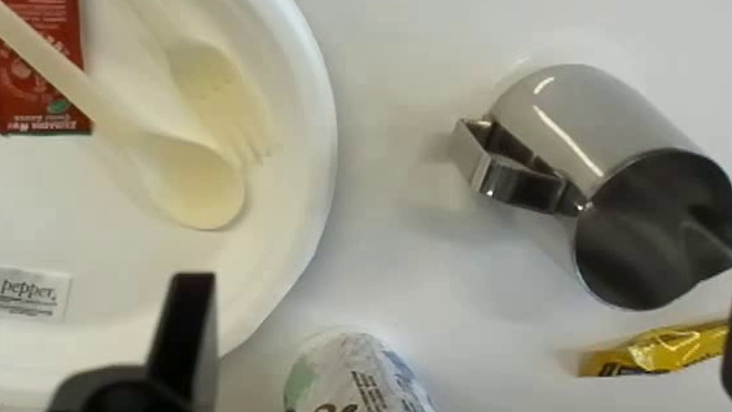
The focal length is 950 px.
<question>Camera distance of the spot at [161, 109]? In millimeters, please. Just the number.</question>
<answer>382</answer>
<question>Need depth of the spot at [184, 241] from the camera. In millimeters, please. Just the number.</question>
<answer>409</answer>
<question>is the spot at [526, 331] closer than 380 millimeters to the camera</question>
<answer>No.</answer>
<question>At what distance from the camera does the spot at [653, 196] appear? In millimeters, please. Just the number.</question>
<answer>350</answer>
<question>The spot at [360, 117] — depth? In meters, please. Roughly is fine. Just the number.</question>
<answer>0.41</answer>
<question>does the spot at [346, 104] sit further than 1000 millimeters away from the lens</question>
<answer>No.</answer>
